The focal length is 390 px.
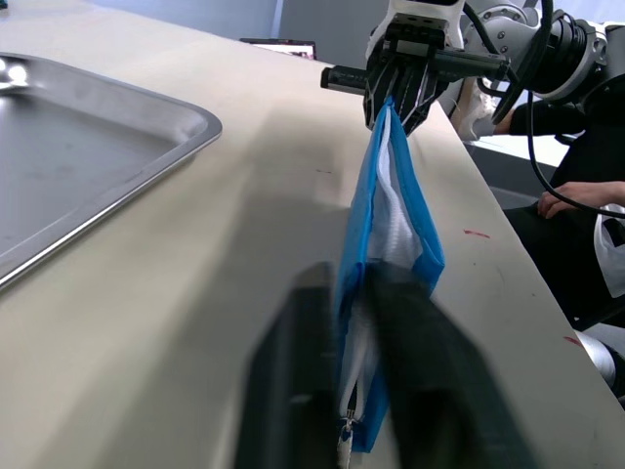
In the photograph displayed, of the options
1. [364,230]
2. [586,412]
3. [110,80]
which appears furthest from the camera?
[110,80]

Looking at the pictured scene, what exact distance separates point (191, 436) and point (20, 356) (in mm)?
70

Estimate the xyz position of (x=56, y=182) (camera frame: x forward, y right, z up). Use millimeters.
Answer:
(232, -158, 32)

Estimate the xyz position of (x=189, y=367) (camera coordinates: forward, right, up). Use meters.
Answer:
(0.147, -0.047, -0.051)

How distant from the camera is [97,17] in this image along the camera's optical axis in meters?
0.632

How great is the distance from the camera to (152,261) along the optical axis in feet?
0.623

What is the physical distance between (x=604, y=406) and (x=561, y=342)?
36 mm

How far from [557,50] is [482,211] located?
0.481ft

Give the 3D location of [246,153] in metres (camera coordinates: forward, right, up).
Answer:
(0.311, -0.054, 0.065)

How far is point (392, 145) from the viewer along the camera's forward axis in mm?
134

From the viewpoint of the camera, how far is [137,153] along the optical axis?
0.281 meters

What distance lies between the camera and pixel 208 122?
292mm

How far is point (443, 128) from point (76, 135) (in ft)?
1.343

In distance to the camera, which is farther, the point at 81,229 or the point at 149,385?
the point at 81,229

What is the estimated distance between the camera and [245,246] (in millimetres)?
213

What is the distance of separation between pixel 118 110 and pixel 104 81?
27 mm

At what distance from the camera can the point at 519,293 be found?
231 millimetres

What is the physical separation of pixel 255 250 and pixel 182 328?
0.211 ft

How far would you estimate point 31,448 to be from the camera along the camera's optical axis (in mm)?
115

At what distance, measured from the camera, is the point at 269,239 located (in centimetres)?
22.2

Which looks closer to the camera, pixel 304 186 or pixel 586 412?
pixel 586 412

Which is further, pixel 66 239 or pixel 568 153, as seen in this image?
pixel 568 153

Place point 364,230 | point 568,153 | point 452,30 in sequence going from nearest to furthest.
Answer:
point 364,230, point 452,30, point 568,153
